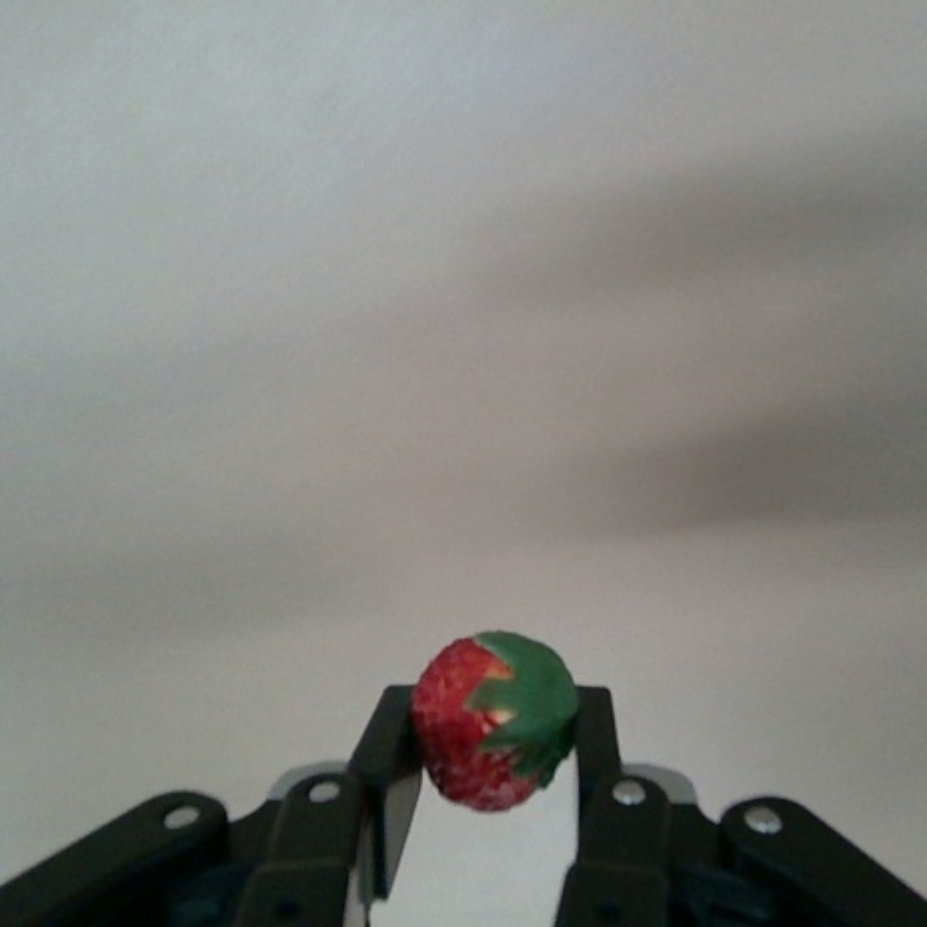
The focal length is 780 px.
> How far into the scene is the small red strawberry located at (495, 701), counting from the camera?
Roughly 13.6 cm from the viewpoint.
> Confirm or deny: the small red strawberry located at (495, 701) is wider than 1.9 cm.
Yes.
